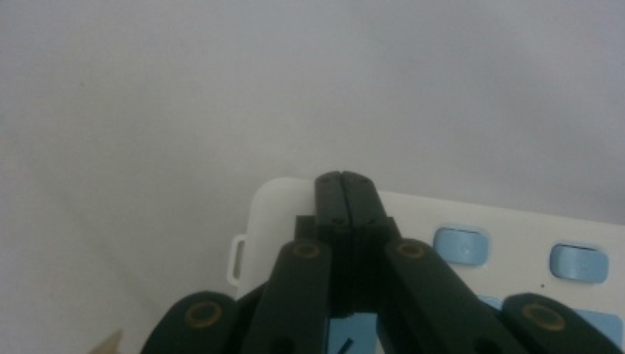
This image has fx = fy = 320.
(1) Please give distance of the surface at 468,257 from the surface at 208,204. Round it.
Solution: 10 cm
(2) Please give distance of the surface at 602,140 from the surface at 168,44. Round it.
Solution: 20 cm
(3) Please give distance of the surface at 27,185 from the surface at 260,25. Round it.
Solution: 12 cm
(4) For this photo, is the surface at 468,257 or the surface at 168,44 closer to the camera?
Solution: the surface at 468,257
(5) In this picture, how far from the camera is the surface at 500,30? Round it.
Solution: 15 cm
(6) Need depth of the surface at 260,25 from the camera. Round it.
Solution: 15 cm
